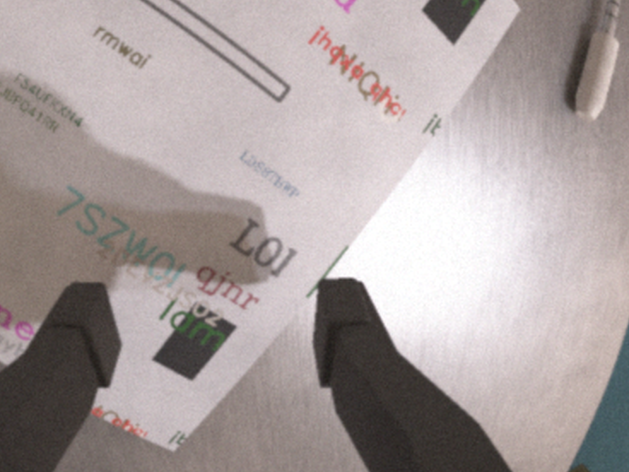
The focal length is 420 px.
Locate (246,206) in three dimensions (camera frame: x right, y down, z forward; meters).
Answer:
(-0.018, -0.008, 0.113)

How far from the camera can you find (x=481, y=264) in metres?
0.164

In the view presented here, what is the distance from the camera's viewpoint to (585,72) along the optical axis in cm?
14.9

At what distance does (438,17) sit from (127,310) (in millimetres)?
127

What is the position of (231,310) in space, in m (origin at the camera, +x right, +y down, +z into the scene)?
(-0.024, 0.022, 0.121)

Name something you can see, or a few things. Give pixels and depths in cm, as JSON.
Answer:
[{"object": "plug", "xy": [599, 64], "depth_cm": 14.4}, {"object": "book", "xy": [180, 91], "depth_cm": 9.9}]

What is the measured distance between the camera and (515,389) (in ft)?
0.659

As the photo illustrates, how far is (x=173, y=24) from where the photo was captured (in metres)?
0.093

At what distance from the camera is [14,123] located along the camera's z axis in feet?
0.283

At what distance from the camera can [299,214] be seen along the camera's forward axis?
0.119 metres

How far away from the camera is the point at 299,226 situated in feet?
0.393

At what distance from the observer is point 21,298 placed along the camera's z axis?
100 mm

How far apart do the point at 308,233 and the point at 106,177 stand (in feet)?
0.190
